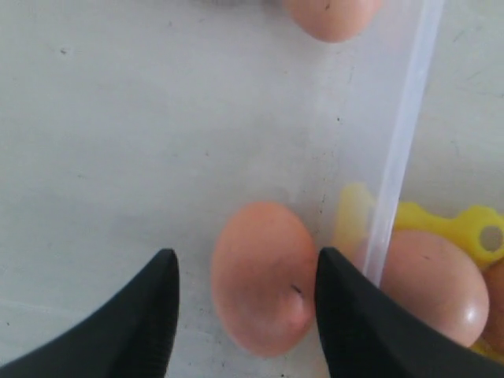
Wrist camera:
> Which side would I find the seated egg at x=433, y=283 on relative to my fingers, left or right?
Right.
